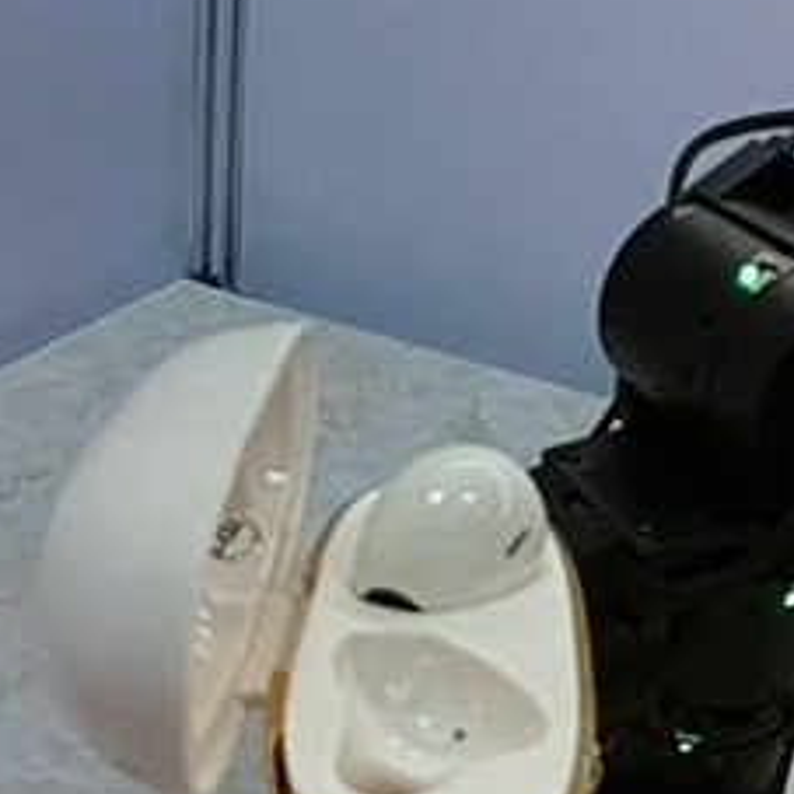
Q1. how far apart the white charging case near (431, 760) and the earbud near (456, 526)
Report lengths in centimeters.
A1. Roughly 1.6 centimeters in a straight line.

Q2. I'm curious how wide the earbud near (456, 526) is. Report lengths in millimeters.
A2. Something like 13 millimeters.

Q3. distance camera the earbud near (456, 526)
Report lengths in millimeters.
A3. Close to 80 millimeters.

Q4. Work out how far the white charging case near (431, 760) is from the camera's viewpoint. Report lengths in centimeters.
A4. Its depth is about 7.0 centimeters.

